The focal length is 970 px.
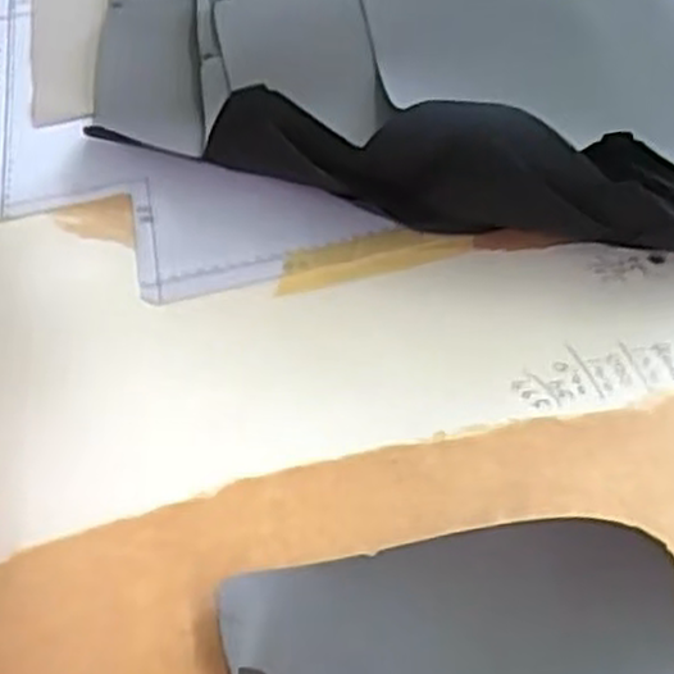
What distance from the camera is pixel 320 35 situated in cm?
38.2

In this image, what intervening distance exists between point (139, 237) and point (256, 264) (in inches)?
1.82

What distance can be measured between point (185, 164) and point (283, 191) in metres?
0.038

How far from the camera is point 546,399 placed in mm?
292

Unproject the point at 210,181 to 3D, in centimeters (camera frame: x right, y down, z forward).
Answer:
(-4.6, -5.7, 35.9)

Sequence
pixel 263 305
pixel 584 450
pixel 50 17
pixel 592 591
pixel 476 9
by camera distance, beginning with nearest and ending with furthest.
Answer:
pixel 592 591 → pixel 584 450 → pixel 263 305 → pixel 476 9 → pixel 50 17

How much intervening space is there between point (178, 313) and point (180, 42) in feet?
0.435

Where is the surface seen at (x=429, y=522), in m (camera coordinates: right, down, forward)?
(0.026, 0.052, 0.275)

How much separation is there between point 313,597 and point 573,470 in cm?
8.1

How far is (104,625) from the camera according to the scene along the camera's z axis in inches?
10.58

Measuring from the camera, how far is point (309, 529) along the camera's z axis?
0.279 m

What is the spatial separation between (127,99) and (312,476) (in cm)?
18.0

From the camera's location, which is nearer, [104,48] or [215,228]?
[215,228]

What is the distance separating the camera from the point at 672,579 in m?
0.240

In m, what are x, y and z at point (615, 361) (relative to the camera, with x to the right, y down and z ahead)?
(0.085, 0.008, 0.293)

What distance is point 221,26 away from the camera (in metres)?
0.400

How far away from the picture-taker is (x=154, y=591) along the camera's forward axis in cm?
27.4

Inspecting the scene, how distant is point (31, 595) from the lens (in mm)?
276

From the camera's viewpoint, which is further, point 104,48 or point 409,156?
point 104,48

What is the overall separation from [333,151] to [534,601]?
15.1cm

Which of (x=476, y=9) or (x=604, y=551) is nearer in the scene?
(x=604, y=551)

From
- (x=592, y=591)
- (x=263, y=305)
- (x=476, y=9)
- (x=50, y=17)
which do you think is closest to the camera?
(x=592, y=591)

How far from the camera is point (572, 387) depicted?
0.293 meters
